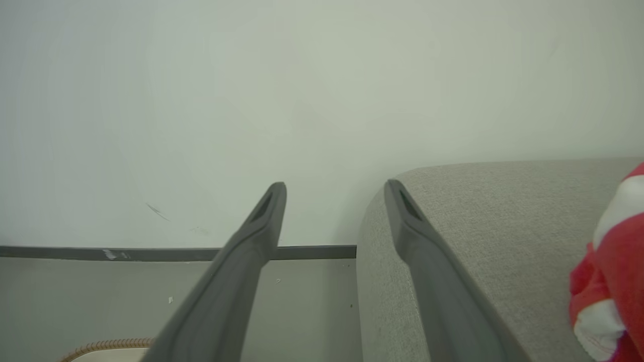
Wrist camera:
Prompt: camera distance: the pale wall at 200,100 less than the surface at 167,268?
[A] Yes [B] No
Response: A

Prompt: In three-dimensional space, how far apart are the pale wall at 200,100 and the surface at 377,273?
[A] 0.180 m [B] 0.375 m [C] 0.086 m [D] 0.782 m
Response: B

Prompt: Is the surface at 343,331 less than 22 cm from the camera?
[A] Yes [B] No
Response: B

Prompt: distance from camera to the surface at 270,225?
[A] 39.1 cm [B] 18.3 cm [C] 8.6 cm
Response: C

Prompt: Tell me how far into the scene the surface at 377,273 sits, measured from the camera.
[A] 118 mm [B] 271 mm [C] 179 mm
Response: B

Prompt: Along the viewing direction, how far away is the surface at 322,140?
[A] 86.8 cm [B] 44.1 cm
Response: B

